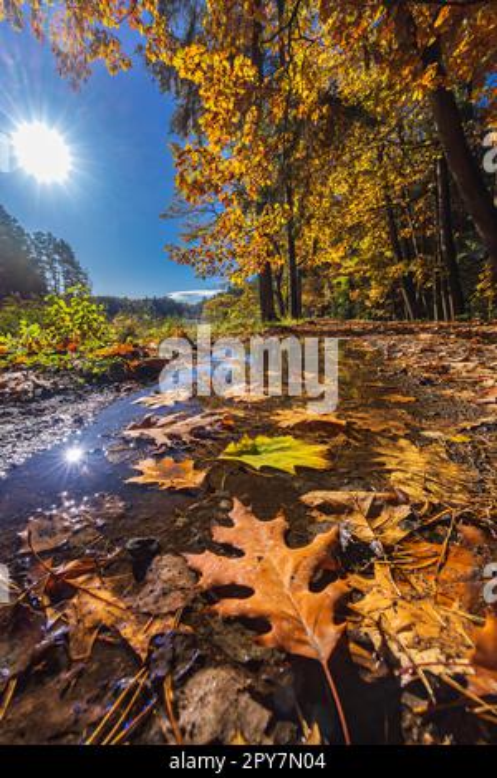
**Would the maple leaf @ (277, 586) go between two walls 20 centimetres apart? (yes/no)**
Yes.

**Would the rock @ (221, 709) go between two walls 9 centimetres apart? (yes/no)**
Yes.

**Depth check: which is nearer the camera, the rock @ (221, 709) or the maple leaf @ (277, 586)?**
The rock.

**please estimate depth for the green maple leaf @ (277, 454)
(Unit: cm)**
52.3 centimetres.

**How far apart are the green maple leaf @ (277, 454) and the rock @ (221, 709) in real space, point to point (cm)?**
30.3 centimetres.

